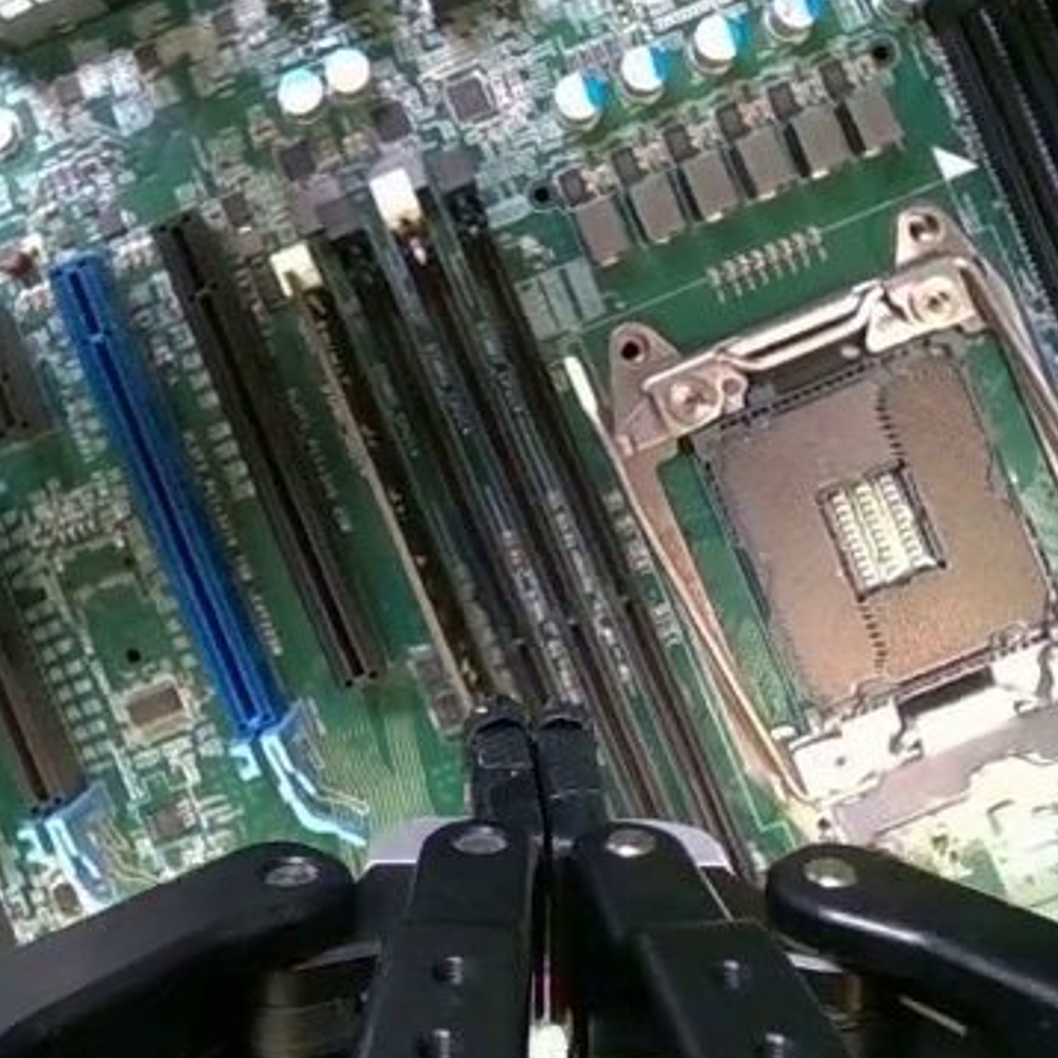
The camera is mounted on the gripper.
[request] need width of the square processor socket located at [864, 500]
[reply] 1.9 inches
